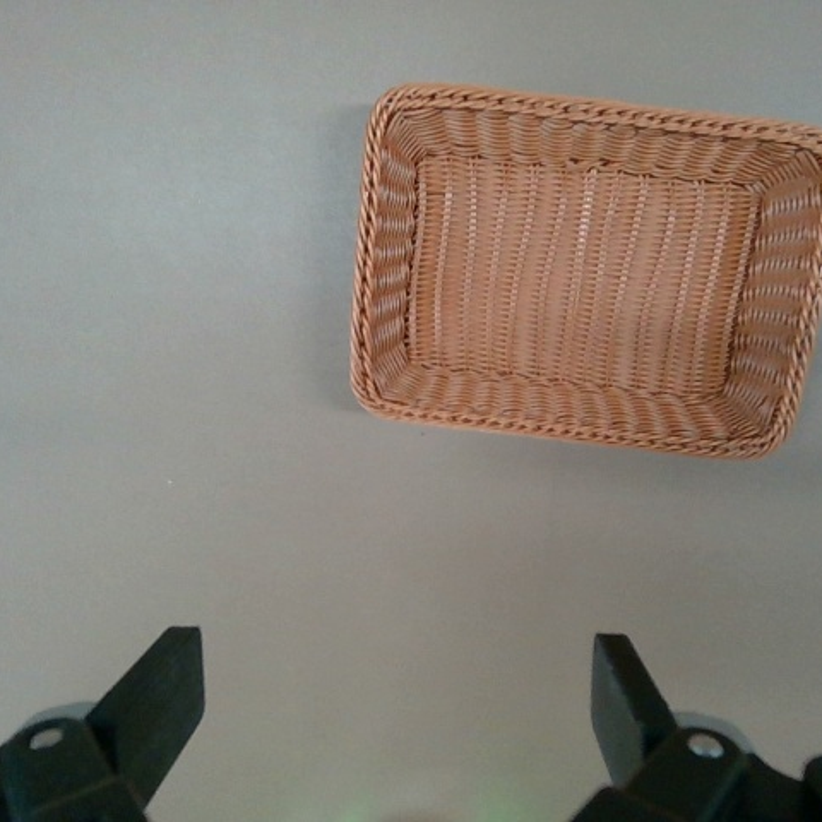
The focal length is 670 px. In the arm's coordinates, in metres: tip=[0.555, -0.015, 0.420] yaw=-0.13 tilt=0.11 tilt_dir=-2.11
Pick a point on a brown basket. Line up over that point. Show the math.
Brown basket: pixel (584, 269)
Spot straight below the gripper: (448, 407)
Gap right in the picture ≈ 0.113 m
Gap up in the picture ≈ 0.106 m
Picture right, in the arm's axes = (cos(yaw), sin(yaw)) = (cos(-0.13), sin(-0.13)) = (0.992, -0.130)
Picture up, in the arm's axes = (-sin(yaw), cos(yaw)) = (0.130, 0.992)
Move = gap right · picture right + gap up · picture up = 0.113 · (0.992, -0.130) + 0.106 · (0.130, 0.992) = (0.126, 0.090) m
Goal = tip + move = (0.555, -0.015) + (0.126, 0.090) = (0.681, 0.075) m
Length of the move = √(0.126² + 0.090²) = 0.155 m
Lined up already (within 0.02 m)? 0.155 ≥ 0.02, so no
